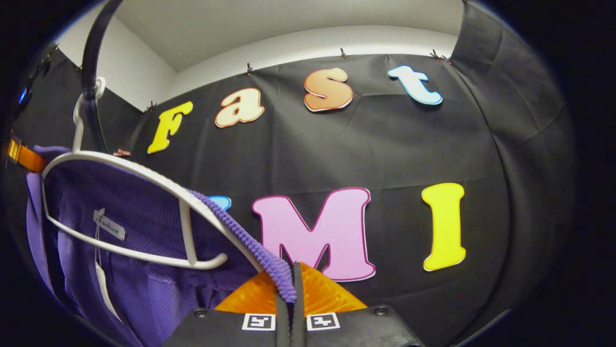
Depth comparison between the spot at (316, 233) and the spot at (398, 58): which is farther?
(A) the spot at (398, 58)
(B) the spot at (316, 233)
(A) the spot at (398, 58)
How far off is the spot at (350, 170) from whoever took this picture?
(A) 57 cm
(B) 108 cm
(A) 57 cm
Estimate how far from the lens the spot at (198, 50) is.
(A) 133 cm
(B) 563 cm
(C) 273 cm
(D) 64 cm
(A) 133 cm
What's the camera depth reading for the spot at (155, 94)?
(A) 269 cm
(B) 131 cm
(B) 131 cm
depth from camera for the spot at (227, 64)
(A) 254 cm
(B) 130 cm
(B) 130 cm
